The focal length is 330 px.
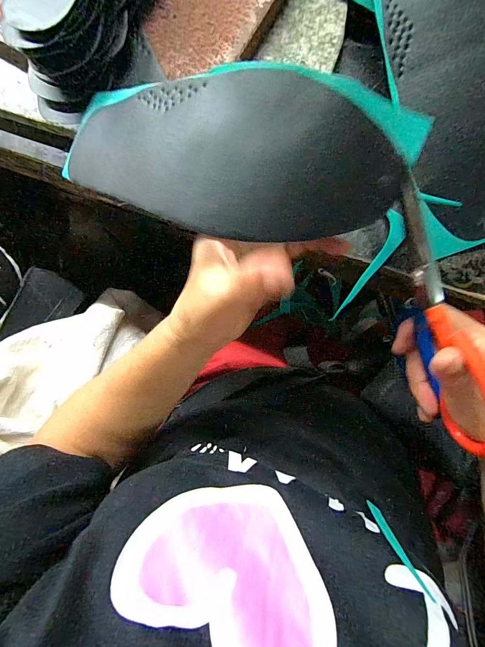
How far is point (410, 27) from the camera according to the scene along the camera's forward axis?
0.838 ft

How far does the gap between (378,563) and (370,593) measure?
18mm

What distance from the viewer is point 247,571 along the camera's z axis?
0.614 ft

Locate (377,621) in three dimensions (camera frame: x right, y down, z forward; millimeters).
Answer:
(73, 162, 179)

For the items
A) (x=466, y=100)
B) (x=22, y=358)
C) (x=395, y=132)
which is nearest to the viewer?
(x=395, y=132)

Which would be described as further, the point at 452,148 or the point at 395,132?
the point at 452,148

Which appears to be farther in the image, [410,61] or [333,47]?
[333,47]

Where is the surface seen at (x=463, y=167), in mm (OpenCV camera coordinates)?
(180, -128, 268)

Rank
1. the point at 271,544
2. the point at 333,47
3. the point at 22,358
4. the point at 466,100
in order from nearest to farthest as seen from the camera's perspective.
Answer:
the point at 271,544, the point at 466,100, the point at 333,47, the point at 22,358

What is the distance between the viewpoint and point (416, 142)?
0.580ft

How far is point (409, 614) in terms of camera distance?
18.3 cm

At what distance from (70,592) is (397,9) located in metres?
0.437

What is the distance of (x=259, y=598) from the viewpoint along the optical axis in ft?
0.581

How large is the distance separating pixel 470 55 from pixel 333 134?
0.570ft

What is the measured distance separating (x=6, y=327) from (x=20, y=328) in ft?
0.049

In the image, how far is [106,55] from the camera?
275 millimetres

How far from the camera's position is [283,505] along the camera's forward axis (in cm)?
22.6

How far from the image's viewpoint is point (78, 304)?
500 millimetres

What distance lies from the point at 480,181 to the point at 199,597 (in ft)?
1.149

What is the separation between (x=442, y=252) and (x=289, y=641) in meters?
0.287

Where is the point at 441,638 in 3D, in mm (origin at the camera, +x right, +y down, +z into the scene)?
(106, 168, 175)

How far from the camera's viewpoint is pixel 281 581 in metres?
0.190
